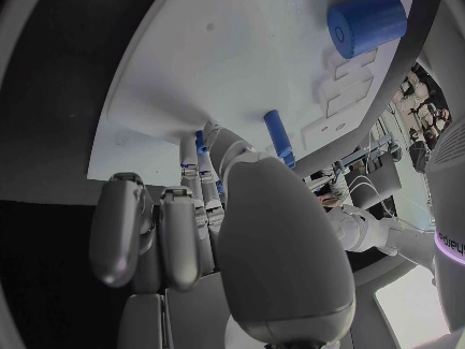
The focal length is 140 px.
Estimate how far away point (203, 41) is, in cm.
7.0
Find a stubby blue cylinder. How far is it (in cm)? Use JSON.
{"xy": [280, 142], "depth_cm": 13.0}
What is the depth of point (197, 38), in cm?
6.7
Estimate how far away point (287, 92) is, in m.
0.135
